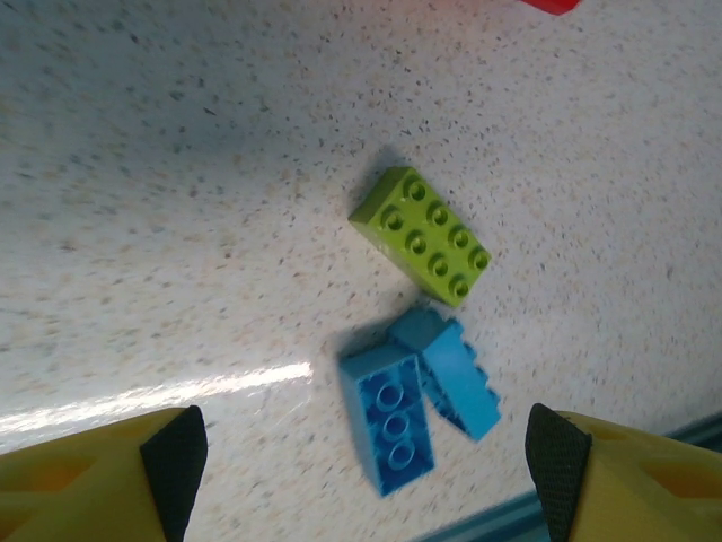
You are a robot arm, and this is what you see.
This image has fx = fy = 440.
By how much should the gripper move forward to bring its tips level with the loose green lego seen at (421, 235)? (Unit: mm) Roughly is fine. Number only.
106
Follow the gripper's pointing line: does it get within 50 millimetres of the loose green lego seen at (421, 235)? (Y/N)
Y
